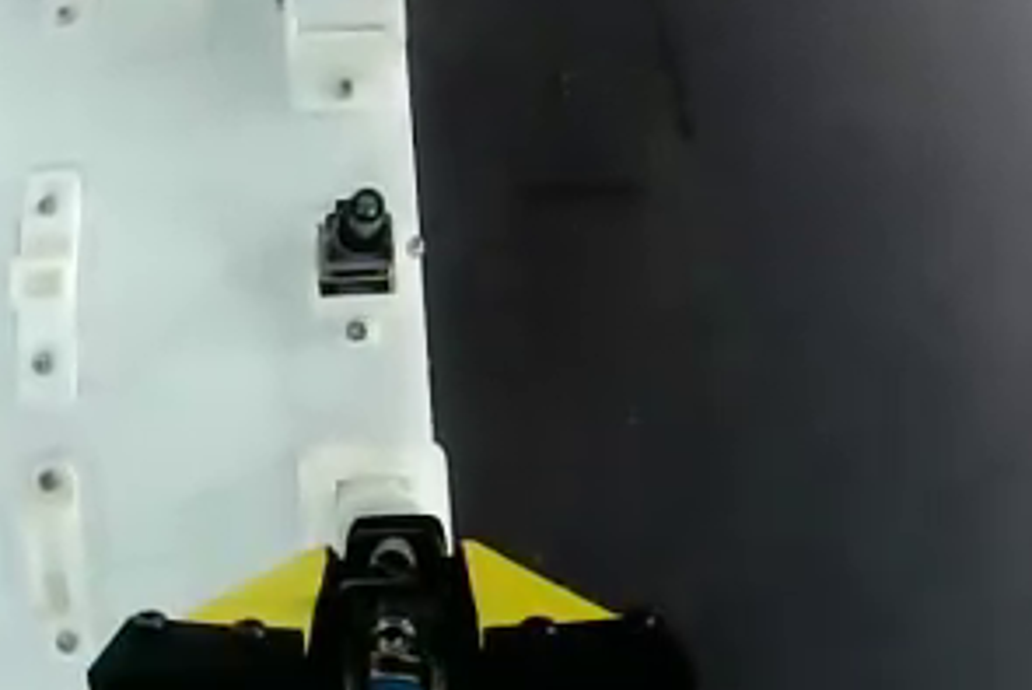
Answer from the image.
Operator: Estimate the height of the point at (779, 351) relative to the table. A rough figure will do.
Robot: 0 centimetres
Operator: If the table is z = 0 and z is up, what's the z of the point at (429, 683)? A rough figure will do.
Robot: 9 centimetres
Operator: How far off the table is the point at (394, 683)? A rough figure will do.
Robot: 9 centimetres
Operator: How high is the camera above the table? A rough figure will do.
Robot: 19 centimetres
